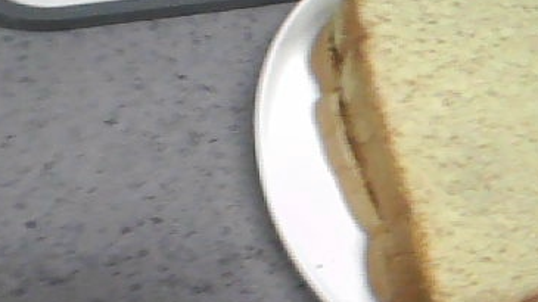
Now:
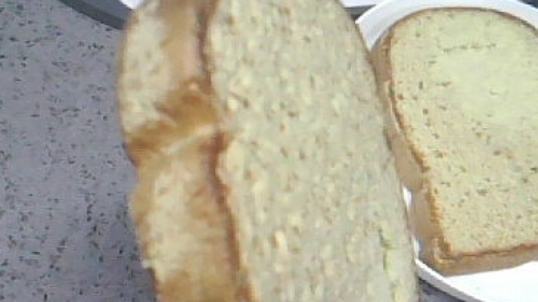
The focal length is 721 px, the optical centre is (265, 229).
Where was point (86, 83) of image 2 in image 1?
out of view
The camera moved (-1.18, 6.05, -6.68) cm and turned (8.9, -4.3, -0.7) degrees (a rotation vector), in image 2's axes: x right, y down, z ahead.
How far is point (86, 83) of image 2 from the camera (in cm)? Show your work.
In image 1: out of view, so can't triangulate
Depth ≈ 32.3 cm
